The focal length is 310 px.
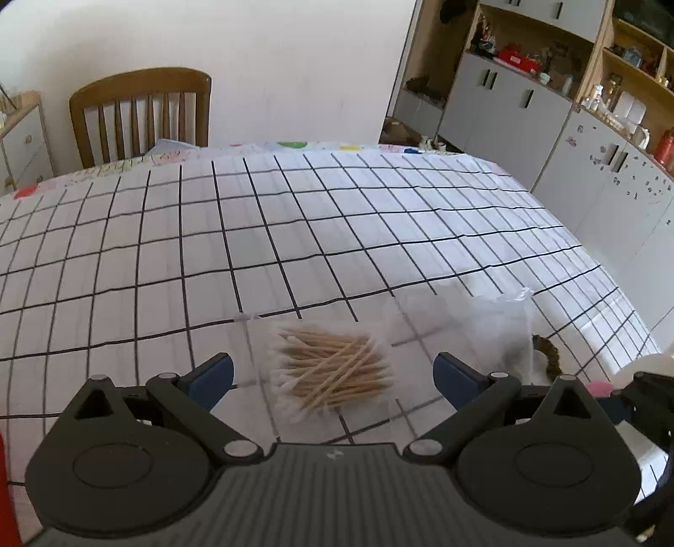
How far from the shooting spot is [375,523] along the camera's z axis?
40 millimetres

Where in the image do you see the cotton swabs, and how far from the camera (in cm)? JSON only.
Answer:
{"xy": [333, 373], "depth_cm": 16.9}

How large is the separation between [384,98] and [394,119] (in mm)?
1769

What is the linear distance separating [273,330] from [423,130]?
9.085ft

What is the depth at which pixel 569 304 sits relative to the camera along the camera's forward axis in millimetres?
280

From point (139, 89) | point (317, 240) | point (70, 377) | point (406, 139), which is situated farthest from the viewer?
point (406, 139)

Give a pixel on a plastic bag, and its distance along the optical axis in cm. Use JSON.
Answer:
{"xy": [476, 333], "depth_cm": 23.2}

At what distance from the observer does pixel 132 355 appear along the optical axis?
168 millimetres

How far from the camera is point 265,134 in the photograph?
1.020m

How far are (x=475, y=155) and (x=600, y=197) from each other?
1022 millimetres

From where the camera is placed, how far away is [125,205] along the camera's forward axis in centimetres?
25.8

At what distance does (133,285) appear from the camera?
203mm

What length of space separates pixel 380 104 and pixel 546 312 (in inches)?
44.49

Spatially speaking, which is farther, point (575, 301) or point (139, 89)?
point (139, 89)

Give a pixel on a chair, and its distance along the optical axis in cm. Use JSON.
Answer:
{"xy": [144, 86], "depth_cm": 62.0}

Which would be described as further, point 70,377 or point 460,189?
point 460,189

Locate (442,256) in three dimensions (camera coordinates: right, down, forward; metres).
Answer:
(0.104, -0.024, 0.292)

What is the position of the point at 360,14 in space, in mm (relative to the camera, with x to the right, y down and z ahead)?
(91, -915, 791)

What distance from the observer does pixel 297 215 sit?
0.290m

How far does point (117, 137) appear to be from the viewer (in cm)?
71.8
